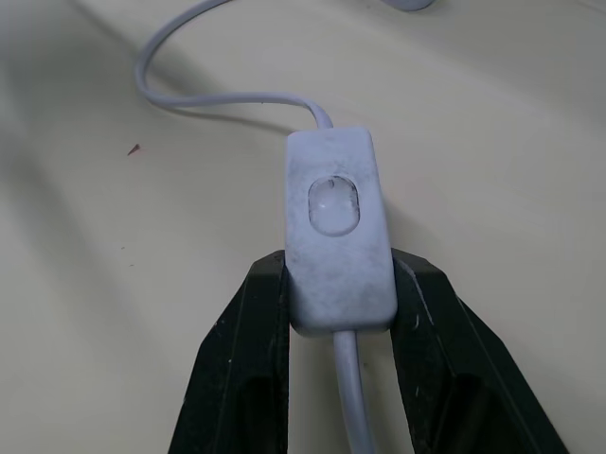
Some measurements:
**Question:** Quick one: depth of the switch at pixel column 336, row 227? Report lengths in cm. Answer in a sentence.
**Answer:** The picture puts the switch at pixel column 336, row 227 at a depth of 8.7 centimeters.

**Question:** Is the point at column 125, row 307 nearer to the point the photo was taken from than the point at column 48, row 193?
**Answer:** yes

**Question:** How much distance separates the camera from the point at column 389, row 23? Report lengths in cm. Answer in a sentence.
**Answer:** The distance from the camera to the point at column 389, row 23 is 19.4 centimeters.

**Question:** The point at column 58, row 205 further away than the point at column 365, row 437?
**Answer:** yes

**Question:** please estimate depth for the point at column 360, row 436
Report lengths in cm. Answer in a sentence.
**Answer:** Measured from the camera, the point at column 360, row 436 is 7.6 centimeters away.

**Question:** From the camera, how far is the point at column 167, row 96? Report lengths in cm. Answer in a sentence.
**Answer:** The point at column 167, row 96 has a depth from the camera of 18.0 centimeters.

